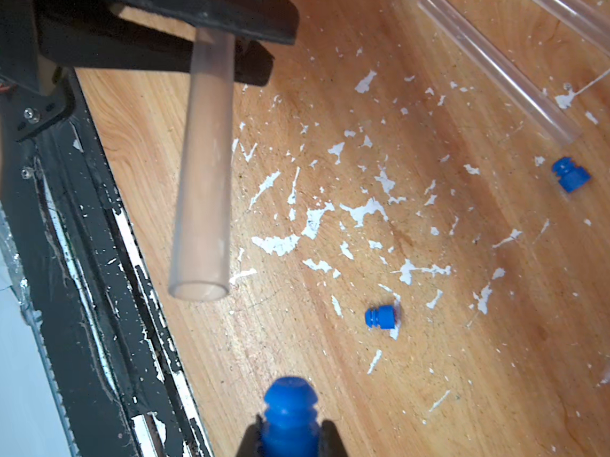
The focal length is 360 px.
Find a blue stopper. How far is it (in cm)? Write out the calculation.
Position in the image: (290, 433)
Endpoints: (262, 432), (318, 435)
Apparent span = √((318 − 262)² + (435 − 432)²) = 56 px
Real span ≈ 1.4 cm
Depth = focal length × real span ÷ apparent span = 360 × 1.4 ÷ 56 = 9.0 cm
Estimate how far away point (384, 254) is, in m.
0.273
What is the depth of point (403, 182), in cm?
27.3
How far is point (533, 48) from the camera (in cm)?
26.0
